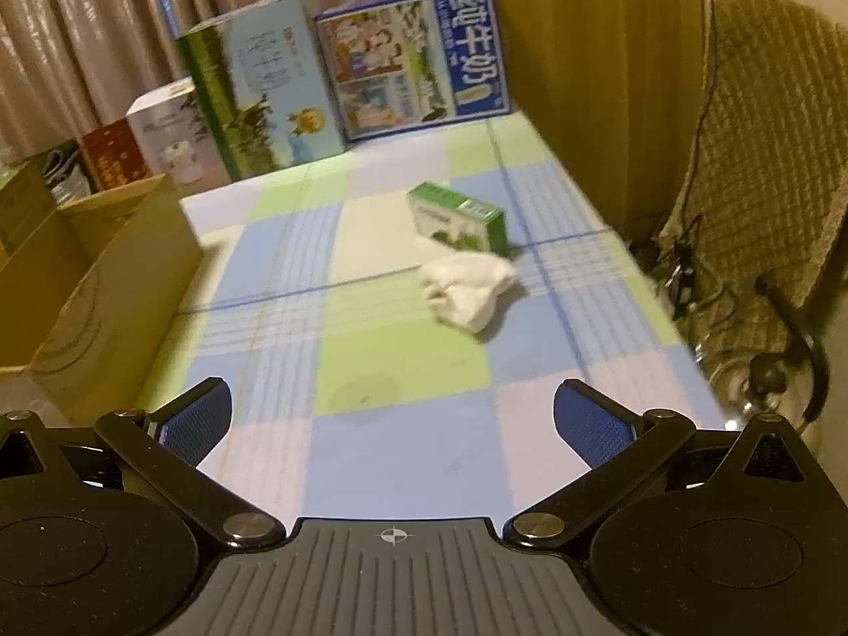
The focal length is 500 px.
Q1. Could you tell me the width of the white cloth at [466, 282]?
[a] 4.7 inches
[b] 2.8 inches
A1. [b]

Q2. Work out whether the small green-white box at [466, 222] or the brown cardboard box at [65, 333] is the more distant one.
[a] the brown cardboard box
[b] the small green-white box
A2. [b]

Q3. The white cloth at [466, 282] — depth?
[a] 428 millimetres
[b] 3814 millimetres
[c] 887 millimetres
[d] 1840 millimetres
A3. [a]

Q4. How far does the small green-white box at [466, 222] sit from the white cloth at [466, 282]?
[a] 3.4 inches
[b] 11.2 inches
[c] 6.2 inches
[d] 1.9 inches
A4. [a]

